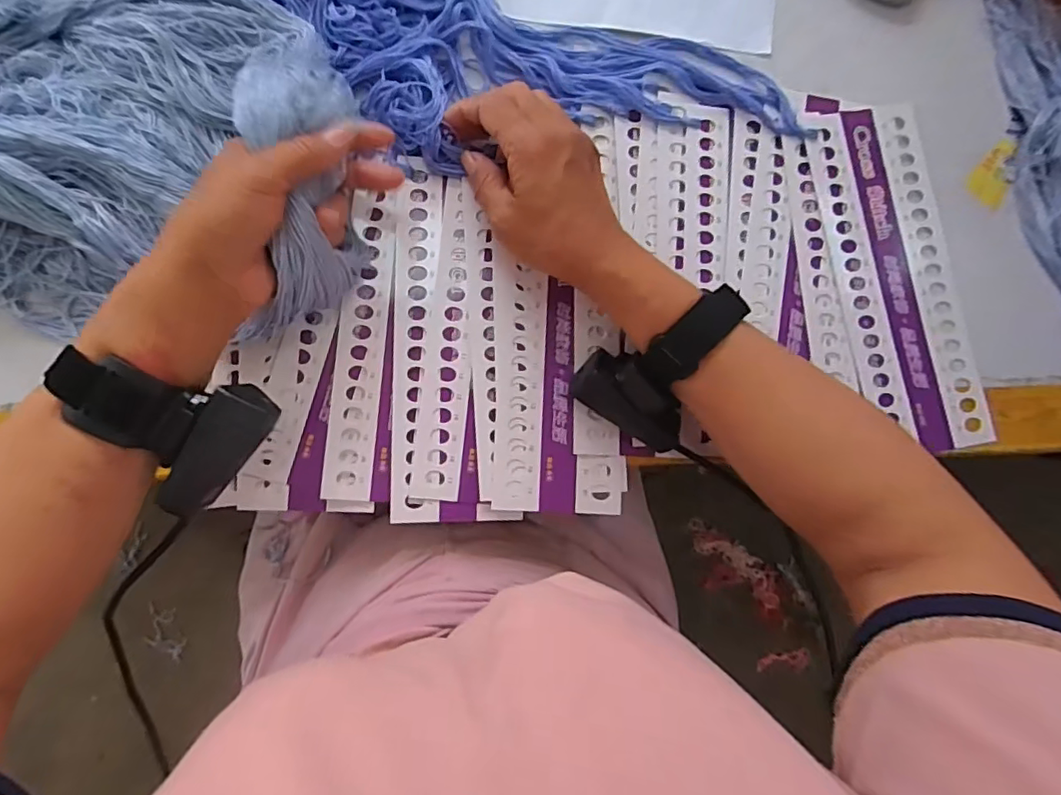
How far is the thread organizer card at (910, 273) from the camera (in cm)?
38.6
